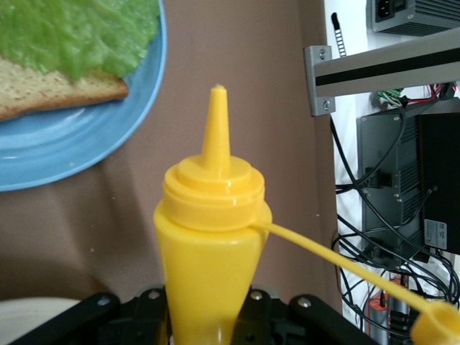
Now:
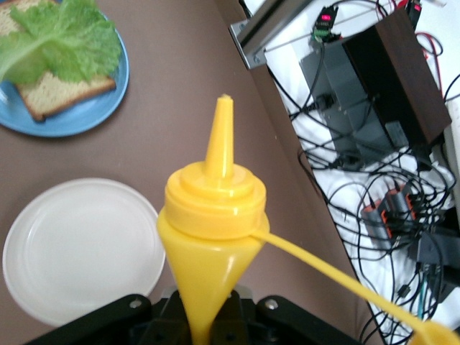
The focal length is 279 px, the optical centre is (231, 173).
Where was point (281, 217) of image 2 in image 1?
hidden
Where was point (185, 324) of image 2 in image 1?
on the gripper
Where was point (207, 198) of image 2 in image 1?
moved
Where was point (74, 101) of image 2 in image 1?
[27, 111]
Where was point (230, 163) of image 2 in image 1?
moved
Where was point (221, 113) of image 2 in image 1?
moved
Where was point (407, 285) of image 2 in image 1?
out of view
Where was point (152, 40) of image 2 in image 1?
[202, 28]
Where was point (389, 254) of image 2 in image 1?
out of view
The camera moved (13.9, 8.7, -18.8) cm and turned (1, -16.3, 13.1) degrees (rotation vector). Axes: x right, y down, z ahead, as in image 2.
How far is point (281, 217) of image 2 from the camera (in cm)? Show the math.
In image 1: hidden, so can't triangulate
Depth by eye ≈ 50.7 cm
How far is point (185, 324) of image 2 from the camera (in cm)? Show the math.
In image 1: it moves with the camera, so can't triangulate
Depth by eye ≈ 9.6 cm
